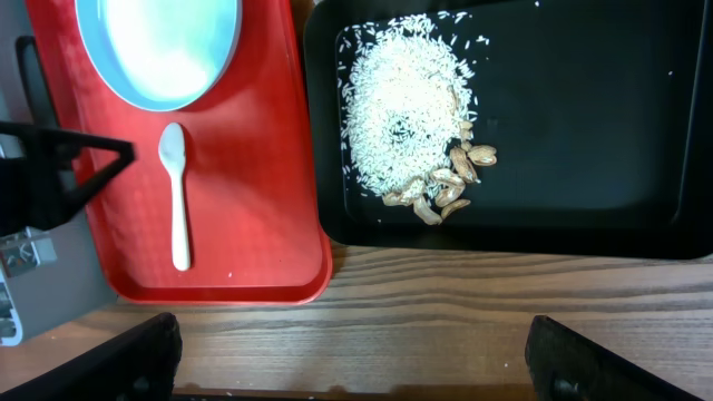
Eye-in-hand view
1. What lateral correction lines the TCP up with the white spoon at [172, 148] (millimeters)?
left by 186 mm
2. Is the gripper going to be short of the white spoon even after moving 500 mm in the direction it points?
no
